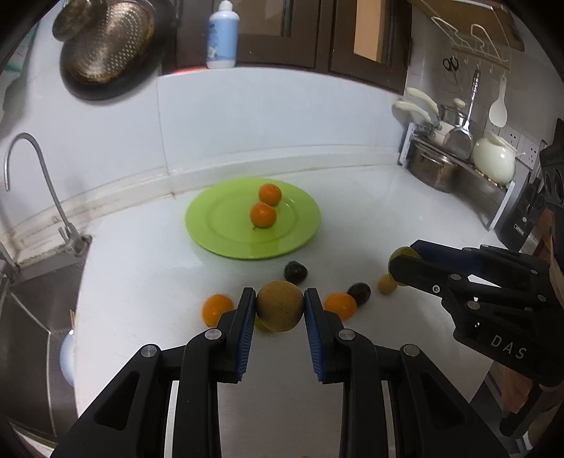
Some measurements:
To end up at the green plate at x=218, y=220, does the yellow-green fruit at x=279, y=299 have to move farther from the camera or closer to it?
farther
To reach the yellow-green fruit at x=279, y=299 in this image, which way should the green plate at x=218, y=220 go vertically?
down
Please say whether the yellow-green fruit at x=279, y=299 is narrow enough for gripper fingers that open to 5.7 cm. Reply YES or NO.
YES
